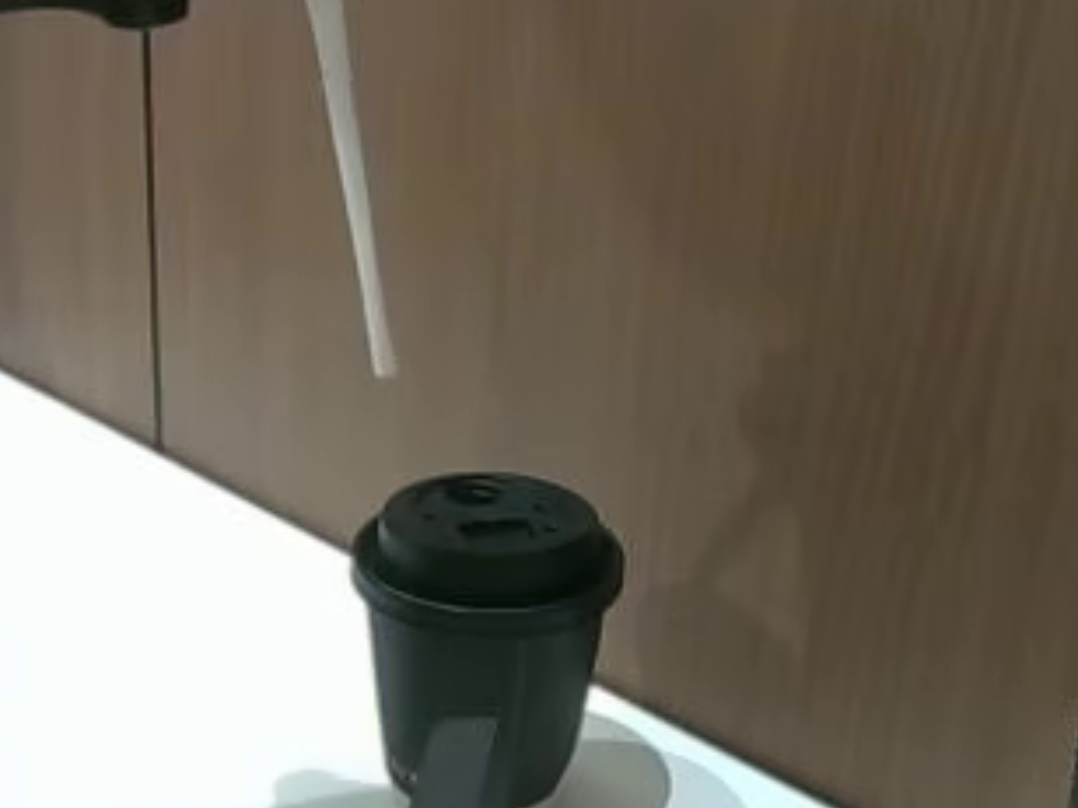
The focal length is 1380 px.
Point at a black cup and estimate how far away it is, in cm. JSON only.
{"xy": [491, 575], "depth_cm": 42.4}
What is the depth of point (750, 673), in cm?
51.5
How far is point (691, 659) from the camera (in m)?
0.531
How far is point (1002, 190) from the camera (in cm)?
40.5
